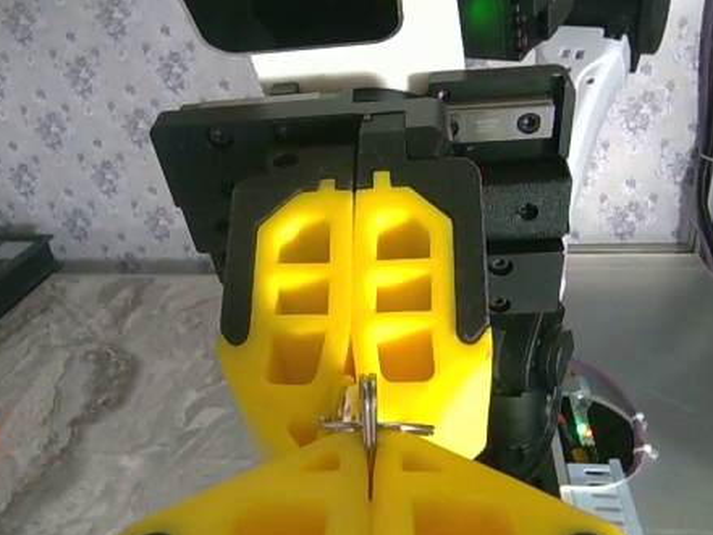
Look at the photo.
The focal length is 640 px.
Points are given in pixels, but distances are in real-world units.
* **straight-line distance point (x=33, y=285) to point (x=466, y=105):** 0.735 meters.
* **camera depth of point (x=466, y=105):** 0.152 meters.
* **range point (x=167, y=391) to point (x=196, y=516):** 0.540 meters.
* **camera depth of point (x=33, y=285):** 0.757 meters.
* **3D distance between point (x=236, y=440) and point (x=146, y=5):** 0.481 meters.
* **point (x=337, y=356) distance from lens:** 0.116 meters.
